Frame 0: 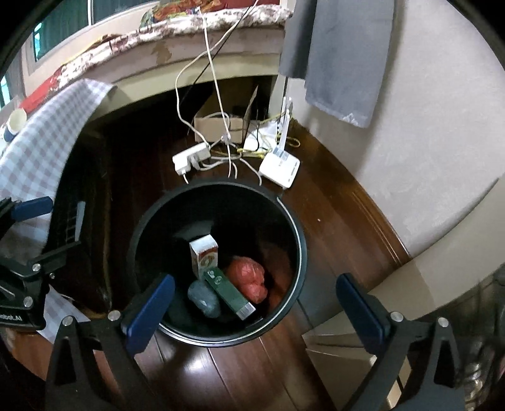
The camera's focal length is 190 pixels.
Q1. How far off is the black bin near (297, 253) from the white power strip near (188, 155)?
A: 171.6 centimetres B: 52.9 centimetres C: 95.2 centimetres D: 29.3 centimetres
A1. B

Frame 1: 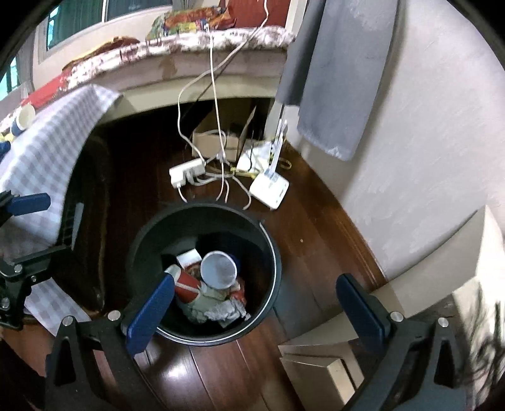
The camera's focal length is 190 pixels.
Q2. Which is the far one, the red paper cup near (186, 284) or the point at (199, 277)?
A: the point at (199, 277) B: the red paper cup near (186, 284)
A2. A

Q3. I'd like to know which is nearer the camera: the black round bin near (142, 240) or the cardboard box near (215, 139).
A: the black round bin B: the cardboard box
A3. A

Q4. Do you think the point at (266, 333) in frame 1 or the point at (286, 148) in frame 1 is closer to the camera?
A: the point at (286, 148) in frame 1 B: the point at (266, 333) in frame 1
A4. B

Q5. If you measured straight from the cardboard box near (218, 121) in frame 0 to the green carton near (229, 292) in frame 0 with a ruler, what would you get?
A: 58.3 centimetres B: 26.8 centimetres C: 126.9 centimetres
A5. A

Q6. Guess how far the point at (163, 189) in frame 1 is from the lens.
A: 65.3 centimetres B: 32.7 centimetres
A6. A

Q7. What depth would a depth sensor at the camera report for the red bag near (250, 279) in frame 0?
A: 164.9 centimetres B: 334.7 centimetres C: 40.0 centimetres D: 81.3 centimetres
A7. C

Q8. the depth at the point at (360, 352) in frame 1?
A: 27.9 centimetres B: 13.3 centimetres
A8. B

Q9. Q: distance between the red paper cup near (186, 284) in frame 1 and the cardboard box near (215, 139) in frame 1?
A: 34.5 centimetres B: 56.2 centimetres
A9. B

